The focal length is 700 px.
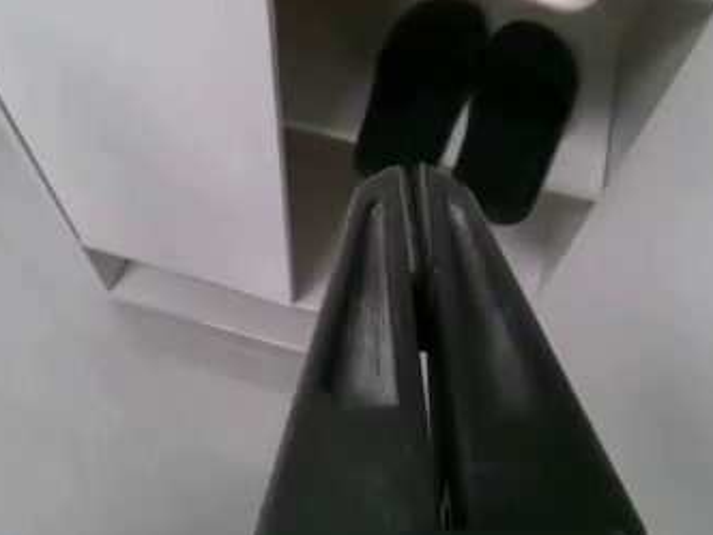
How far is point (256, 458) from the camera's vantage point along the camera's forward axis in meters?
0.886

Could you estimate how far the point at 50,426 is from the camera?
2.980 ft

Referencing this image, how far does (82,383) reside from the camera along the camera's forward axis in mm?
937

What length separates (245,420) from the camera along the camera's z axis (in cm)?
91.4

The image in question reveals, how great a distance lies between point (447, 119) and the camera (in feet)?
2.200
